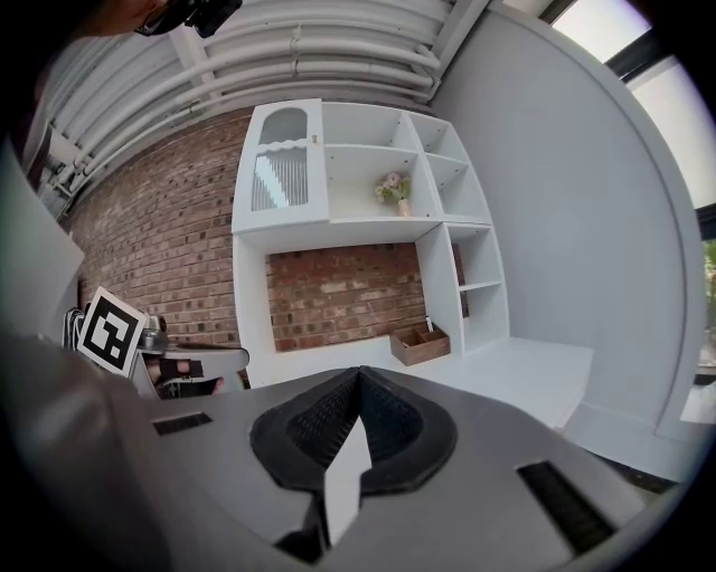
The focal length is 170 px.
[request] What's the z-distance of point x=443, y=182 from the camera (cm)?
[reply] 78.0 centimetres.
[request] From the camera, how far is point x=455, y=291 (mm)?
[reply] 559 millimetres.
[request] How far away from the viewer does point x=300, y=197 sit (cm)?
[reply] 46.8 centimetres.
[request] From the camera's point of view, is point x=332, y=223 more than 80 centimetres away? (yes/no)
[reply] No.
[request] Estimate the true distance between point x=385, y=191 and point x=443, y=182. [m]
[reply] 0.356 metres.
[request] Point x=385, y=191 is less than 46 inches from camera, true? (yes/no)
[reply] Yes.
